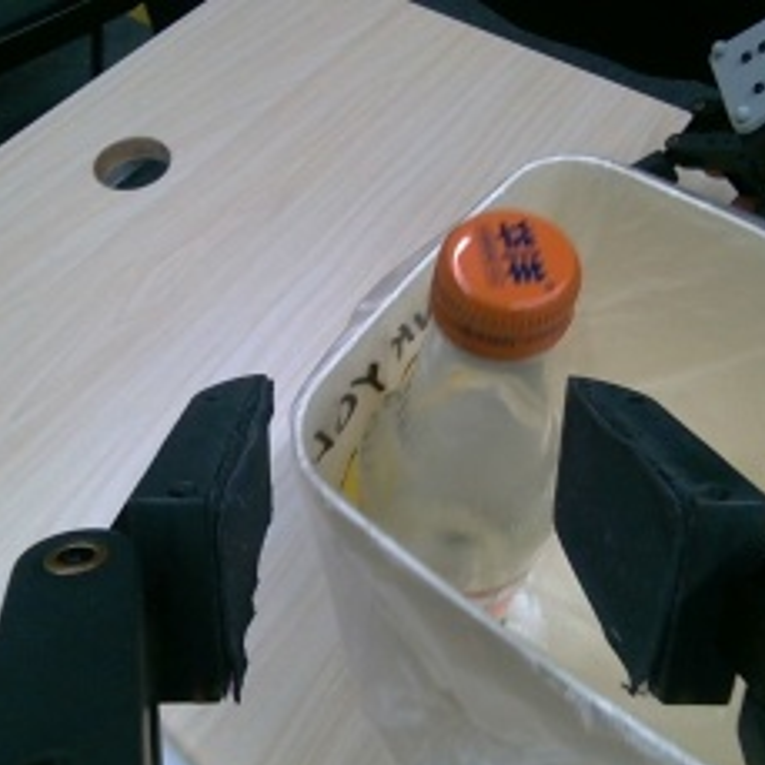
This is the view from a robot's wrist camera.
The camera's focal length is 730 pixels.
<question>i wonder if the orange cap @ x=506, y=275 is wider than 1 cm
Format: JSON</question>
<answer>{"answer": true}</answer>
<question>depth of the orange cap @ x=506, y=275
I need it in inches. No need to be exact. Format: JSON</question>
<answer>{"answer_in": 5}</answer>
